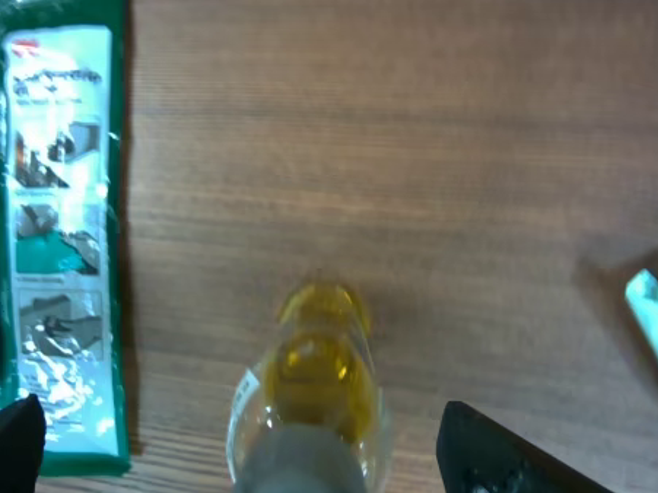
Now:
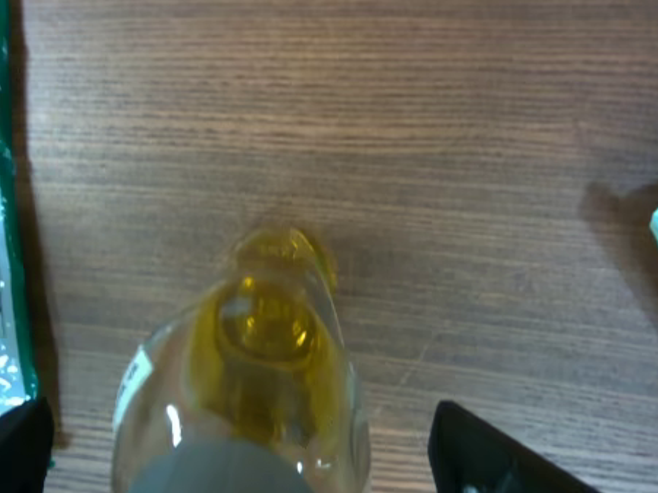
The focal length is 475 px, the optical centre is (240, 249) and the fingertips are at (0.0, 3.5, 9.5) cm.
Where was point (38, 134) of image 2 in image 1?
[137, 201]
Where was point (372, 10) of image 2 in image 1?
[404, 119]
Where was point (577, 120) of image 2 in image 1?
[567, 209]
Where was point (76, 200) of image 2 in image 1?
[163, 253]
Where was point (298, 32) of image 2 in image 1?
[344, 131]
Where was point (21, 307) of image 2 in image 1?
[116, 336]
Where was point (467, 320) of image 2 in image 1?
[479, 365]
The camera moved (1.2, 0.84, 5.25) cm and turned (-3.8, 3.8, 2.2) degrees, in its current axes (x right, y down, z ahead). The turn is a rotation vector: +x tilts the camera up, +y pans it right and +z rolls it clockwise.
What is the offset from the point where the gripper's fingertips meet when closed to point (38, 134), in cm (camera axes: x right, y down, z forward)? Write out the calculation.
In image 1: (137, 201)
Lens distortion: small
Corrected for the turn = (137, 201) rotated by (3.8, -3.8, -2.2) degrees = (100, 173)
Parallax in x = 100 − 38 = 62 px
Pixels from centre = 100 − 240 = -140 px
Depth = (focal length × move right − pixels from centre × move ahead) ÷ parallax = (475 × 1.2 − (-140) × 5.25) ÷ 62 = (570 − (-735)) ÷ 62 = 1305 ÷ 62 = 21.0 cm
Right of the camera = (x − centre x) × depth ÷ focal length = (38 − 240) × 21.0 ÷ 475 = -8.9 cm
Down from the camera = (y − centre y) × depth ÷ focal length = (134 − 249) × 21.0 ÷ 475 = -5.1 cm
From the fingertips = (right, down, depth) − fingertips = (-8.9, -5.1, 21.0) − (0.0, 3.5, 9.5) = (-8.9, -8.6, 11.5) cm
Would the fingertips close on that exact spot? no
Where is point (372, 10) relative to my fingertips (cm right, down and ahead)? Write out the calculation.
In image 1: (404, 119)
Lens distortion: small
Corrected for the turn = (404, 119) rotated by (3.8, -3.8, -2.2) degrees = (367, 82)
Parallax in y = 82 − 10 = 72 px
Pixels from centre = 82 − 249 = -167 px
Depth = (focal length × move down − pixels from centre × move ahead) ÷ parallax = (475 × 0.84 − (-167) × 5.25) ÷ 72 = (399 − (-876.75)) ÷ 72 = 1275.75 ÷ 72 = 17.7 cm
Right of the camera = (x − centre x) × depth ÷ focal length = (372 − 240) × 17.7 ÷ 475 = 4.9 cm
Down from the camera = (y − centre y) × depth ÷ focal length = (10 − 249) × 17.7 ÷ 475 = -8.9 cm
From the fingertips = (right, down, depth) − fingertips = (4.9, -8.9, 17.7) − (0.0, 3.5, 9.5) = (4.9, -12.4, 8.2) cm
Would the fingertips close on that exact spot? no
